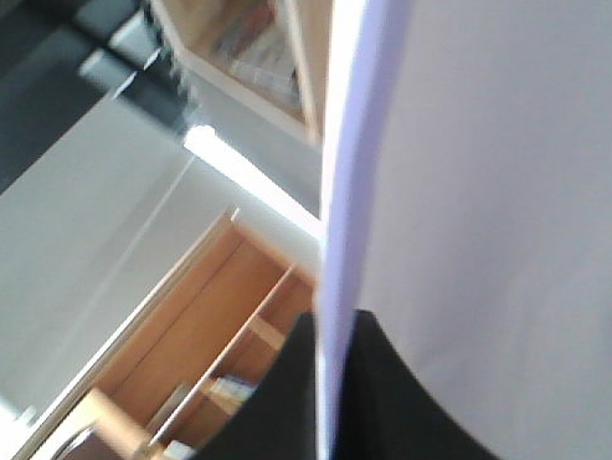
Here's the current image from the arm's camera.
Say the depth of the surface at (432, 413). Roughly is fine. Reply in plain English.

The surface at (432, 413) sits about 8 cm away.

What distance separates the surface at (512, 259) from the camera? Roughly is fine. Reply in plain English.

I'd say 31 cm.

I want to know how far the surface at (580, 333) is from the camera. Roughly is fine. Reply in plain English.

Close to 30 cm.

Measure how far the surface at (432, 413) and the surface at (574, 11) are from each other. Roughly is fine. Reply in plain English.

I'd say 28 cm.

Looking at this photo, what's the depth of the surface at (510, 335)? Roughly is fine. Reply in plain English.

The camera is 31 cm from the surface at (510, 335).

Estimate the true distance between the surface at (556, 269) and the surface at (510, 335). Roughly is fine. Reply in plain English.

approx 4 cm

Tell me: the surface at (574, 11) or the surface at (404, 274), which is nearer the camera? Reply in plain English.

The surface at (574, 11) is nearer the lens.

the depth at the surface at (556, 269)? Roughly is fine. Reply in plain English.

Depth: 30 cm.

